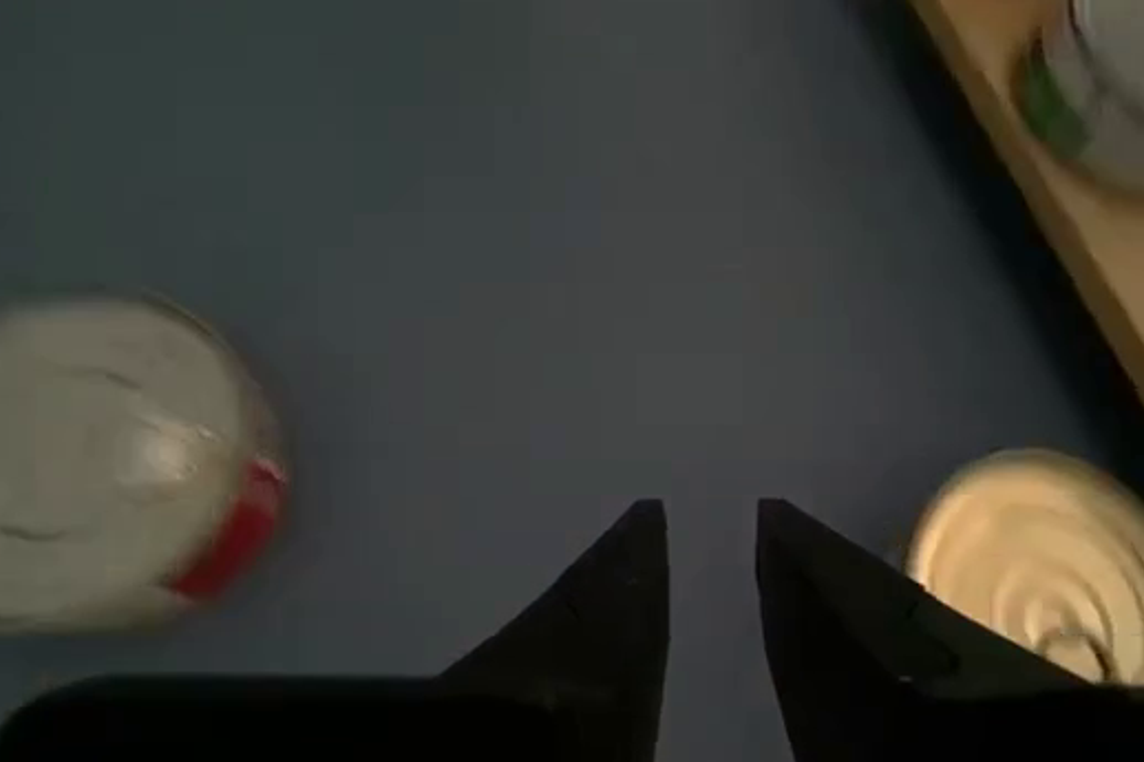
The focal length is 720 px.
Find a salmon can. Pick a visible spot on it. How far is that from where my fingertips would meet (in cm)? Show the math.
Where the fingertips would meet: pixel (712, 525), depth ≈ 10.9 cm
Salmon can: pixel (109, 473), depth ≈ 17.1 cm
Forward = object depth - fingertip depth = 17.1 - 10.9 = 6.2 cm
Right of the fingertips ≈ -14.0 cm
Down from the fingertips ≈ -0.1 cm
Straight-line distance = √(forward² + right² + down²) = √(6.2² + (-14.0)² + (-0.1)²) = 15.3 cm
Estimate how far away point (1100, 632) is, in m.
0.186
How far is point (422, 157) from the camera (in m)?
0.251
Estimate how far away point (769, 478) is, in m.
0.229
